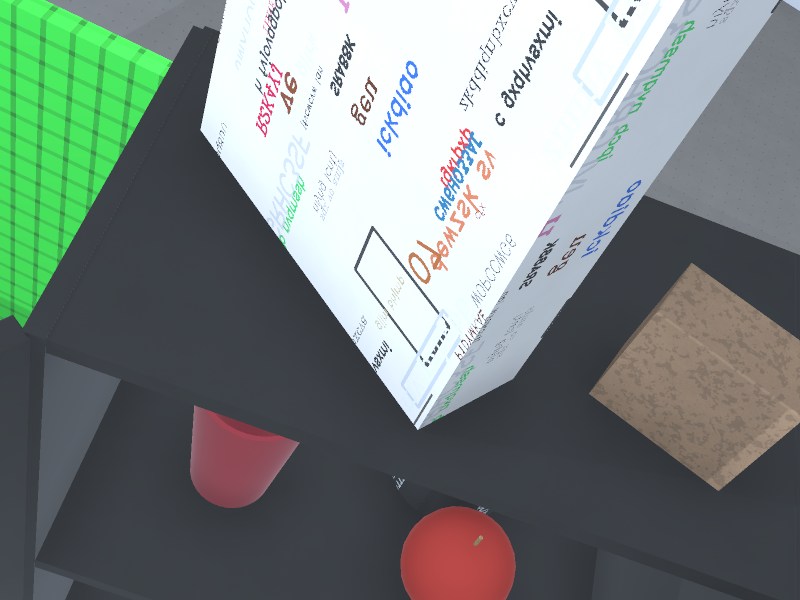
Say the depth of the box at (706,379). A rough figure will do. -> 47 centimetres
The point at (187,40) or the point at (74,581): which one is nearer the camera? -> The point at (187,40)
The point at (475,278) is it farther from camera than the point at (69,545)? -> No
What's the distance from my viewpoint to the point at (317,226)? A rough figure will do. -> 48 centimetres
Compute the depth of the point at (714,121) in camera coordinates. A rough figure will do. -> 287 centimetres
How far is the point at (364,326) from me, looking through this camera? A rough figure will do. -> 48 centimetres
dist the point at (187,40) to the box at (706,379)? A rough figure will do. -> 31 centimetres
